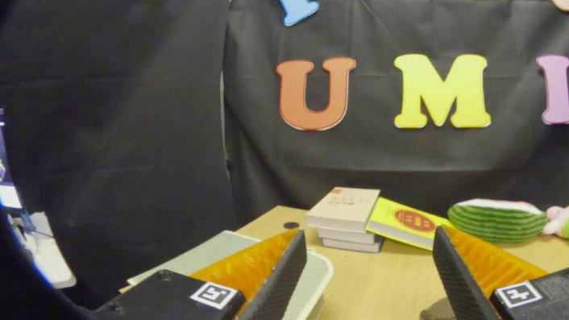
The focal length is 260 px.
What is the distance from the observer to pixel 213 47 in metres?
1.040

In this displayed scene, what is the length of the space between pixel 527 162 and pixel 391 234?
63.2 centimetres

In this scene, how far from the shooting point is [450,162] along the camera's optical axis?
0.785 m

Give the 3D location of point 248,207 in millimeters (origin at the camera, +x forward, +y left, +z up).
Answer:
(1245, 185, -264)

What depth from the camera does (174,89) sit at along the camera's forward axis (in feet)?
3.174

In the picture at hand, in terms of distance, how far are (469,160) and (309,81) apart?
28.14 inches

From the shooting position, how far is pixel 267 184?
1.187 metres

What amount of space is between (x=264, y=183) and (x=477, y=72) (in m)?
1.036

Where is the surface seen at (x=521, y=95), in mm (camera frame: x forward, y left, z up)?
(608, -830, 243)

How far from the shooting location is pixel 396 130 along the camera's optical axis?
866 millimetres

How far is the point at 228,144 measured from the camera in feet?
3.951

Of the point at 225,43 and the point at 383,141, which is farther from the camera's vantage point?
the point at 225,43

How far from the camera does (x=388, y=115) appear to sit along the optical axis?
872 mm

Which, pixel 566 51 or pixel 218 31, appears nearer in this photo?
pixel 566 51

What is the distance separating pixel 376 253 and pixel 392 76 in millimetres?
704

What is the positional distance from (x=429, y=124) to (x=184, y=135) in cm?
97.3

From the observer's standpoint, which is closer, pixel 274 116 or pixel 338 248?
pixel 338 248

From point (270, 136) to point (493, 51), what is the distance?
991mm

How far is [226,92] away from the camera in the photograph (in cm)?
114.4

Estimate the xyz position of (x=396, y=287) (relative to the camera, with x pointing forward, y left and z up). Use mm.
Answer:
(494, -223, -352)

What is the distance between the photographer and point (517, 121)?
635mm
